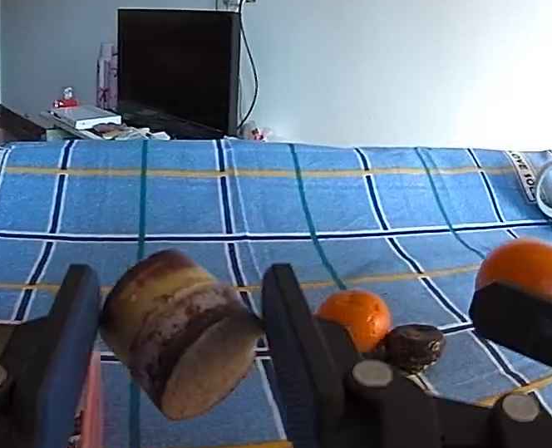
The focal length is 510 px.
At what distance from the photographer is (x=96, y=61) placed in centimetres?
260.0

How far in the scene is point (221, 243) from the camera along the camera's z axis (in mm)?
439

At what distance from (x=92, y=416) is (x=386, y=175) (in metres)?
0.413

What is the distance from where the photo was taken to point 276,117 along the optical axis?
1800mm

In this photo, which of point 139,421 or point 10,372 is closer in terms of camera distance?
point 10,372

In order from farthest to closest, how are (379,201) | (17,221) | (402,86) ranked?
(402,86), (379,201), (17,221)

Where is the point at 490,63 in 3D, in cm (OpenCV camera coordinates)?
(59.2, -40.2, 123.7)

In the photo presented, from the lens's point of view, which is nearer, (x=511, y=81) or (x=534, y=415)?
(x=534, y=415)

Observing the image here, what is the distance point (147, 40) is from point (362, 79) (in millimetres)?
952

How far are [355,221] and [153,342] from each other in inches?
15.67

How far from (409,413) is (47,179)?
1.436ft

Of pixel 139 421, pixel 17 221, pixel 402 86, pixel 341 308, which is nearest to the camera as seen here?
pixel 139 421

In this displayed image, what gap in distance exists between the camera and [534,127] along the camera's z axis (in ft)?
3.953

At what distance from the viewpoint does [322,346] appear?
0.092 m

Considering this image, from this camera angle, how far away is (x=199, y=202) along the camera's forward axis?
1.529 ft

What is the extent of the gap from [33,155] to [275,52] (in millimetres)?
1406

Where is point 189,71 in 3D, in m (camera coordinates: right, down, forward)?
(-0.316, -0.562, 1.803)

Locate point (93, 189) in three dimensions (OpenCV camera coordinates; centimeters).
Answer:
(-16.7, -3.0, 44.7)

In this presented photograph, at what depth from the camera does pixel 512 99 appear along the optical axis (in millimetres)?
1224

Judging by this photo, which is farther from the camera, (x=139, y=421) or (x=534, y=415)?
(x=139, y=421)

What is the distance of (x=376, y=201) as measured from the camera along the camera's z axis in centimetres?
51.5

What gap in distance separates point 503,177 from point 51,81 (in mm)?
3188

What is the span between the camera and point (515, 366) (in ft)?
1.002
